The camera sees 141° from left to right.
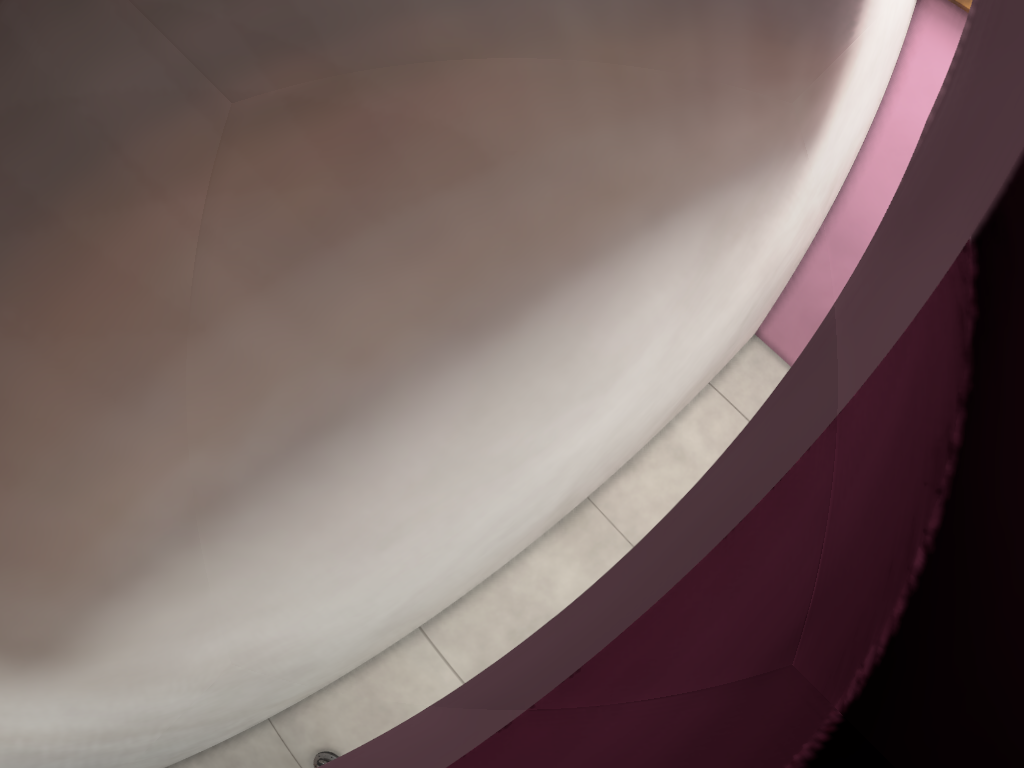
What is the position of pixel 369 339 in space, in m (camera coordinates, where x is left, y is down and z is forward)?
(0.061, -0.019, 0.171)

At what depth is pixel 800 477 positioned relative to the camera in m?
0.06

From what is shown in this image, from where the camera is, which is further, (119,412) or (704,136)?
(704,136)

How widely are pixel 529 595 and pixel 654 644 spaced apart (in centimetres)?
110.1

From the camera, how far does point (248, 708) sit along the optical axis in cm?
54.4

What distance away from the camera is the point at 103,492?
0.11 meters

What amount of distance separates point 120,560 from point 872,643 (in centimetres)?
28.5

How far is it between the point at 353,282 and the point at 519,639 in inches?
42.44

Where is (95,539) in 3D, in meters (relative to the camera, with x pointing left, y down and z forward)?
(0.196, 0.073, 0.114)

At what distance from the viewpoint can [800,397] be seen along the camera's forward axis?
0.093 feet

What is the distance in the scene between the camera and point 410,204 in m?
0.14

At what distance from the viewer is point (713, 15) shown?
14.1cm

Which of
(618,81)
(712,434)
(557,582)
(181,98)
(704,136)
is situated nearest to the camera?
(181,98)

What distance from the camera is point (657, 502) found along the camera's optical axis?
1132mm

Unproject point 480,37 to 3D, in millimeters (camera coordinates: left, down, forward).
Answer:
(10, -111, 100)

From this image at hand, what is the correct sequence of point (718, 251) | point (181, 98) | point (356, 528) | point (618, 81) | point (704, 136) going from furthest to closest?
point (718, 251) → point (356, 528) → point (704, 136) → point (618, 81) → point (181, 98)

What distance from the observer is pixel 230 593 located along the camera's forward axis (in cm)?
22.8

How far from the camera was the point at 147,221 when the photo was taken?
7.5cm

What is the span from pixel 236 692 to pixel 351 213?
714 mm

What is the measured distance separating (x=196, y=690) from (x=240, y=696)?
19.4 cm

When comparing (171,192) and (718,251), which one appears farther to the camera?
(718,251)

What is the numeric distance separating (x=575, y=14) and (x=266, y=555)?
1.106 feet

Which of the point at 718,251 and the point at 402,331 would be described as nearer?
the point at 402,331
